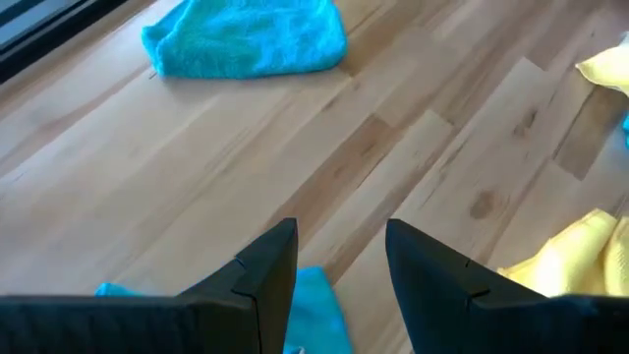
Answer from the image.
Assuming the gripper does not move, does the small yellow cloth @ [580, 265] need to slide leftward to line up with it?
yes
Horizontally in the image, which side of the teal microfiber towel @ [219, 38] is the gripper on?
right
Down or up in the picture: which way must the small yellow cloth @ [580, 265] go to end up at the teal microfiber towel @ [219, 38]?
up
